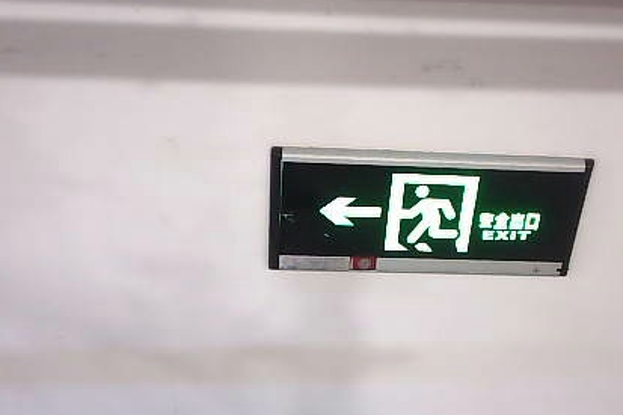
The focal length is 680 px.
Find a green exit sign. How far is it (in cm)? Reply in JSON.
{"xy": [350, 210], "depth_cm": 81.0}
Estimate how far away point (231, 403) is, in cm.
94.6
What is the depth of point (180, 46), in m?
0.709
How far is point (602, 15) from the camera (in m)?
0.731
